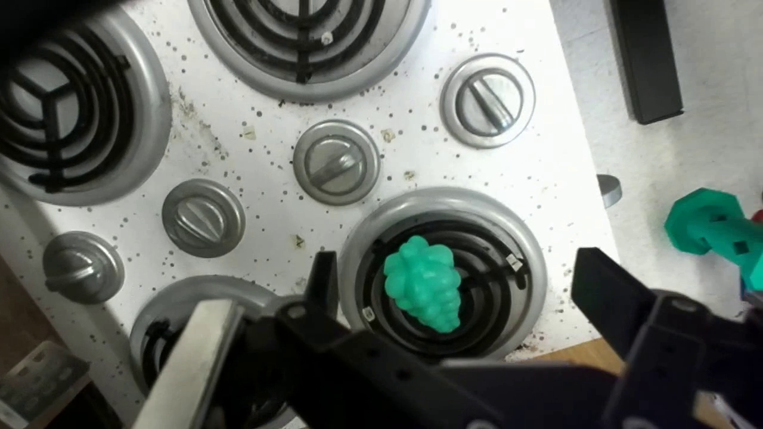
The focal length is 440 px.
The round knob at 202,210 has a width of 52 millimetres.
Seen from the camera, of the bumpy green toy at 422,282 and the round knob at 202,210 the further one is the round knob.
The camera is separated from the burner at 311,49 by 240 millimetres.
